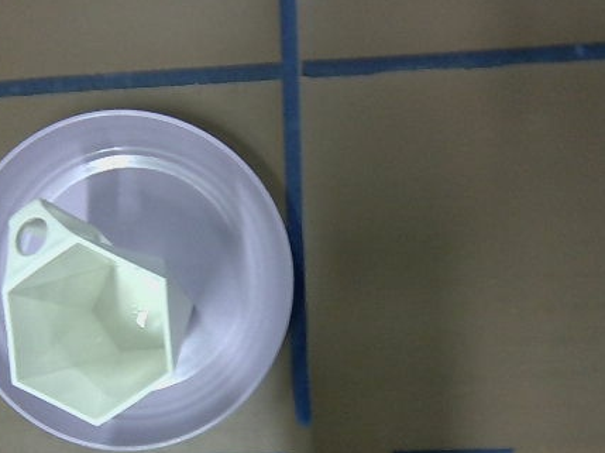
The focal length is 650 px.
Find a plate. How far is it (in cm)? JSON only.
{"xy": [167, 192], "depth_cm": 39.2}
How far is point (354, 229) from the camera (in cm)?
39.5
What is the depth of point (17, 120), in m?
0.400
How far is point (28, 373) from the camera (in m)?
0.315
